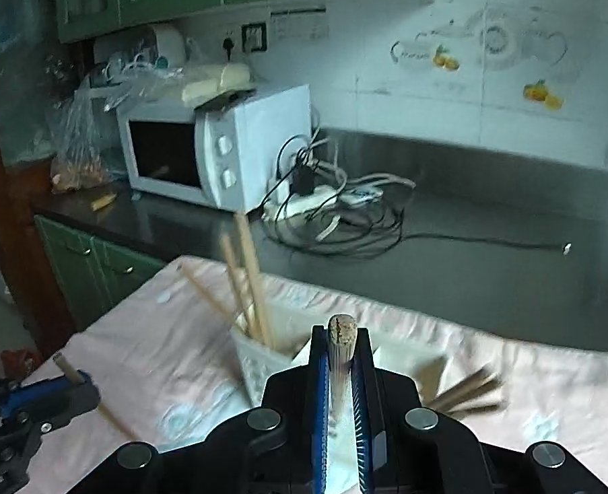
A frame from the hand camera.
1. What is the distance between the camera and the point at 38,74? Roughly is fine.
115 centimeters
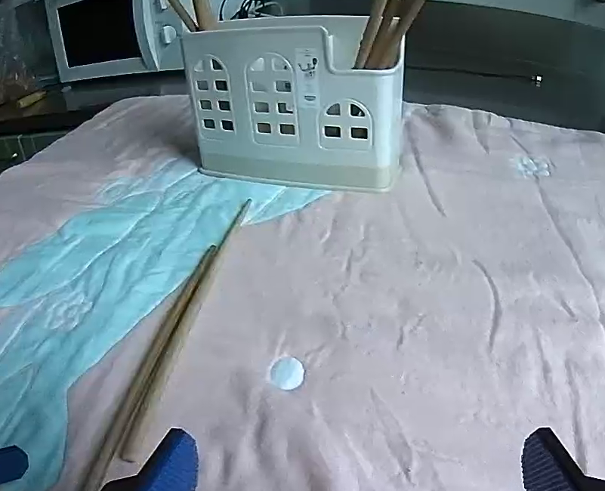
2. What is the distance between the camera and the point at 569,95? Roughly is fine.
72 centimeters
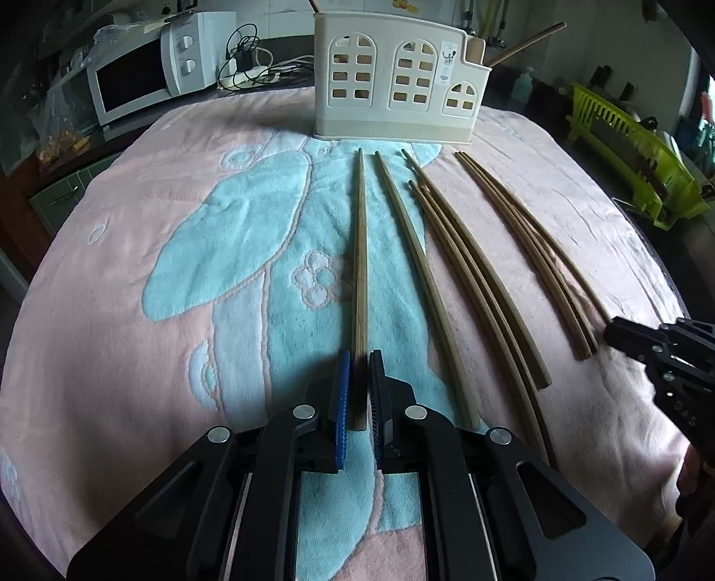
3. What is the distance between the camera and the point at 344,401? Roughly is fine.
9 centimeters
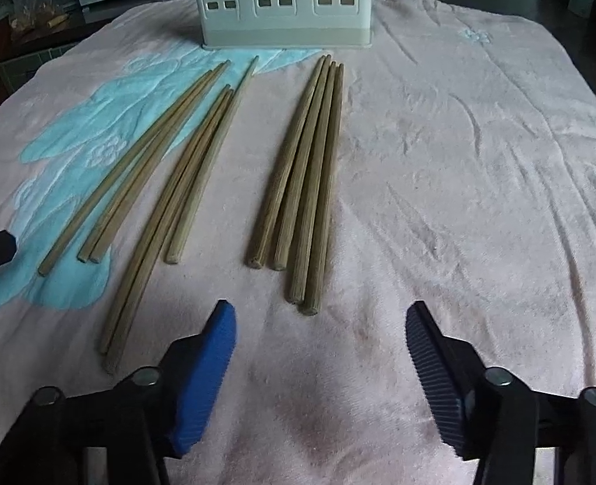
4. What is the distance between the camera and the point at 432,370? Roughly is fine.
9 centimeters
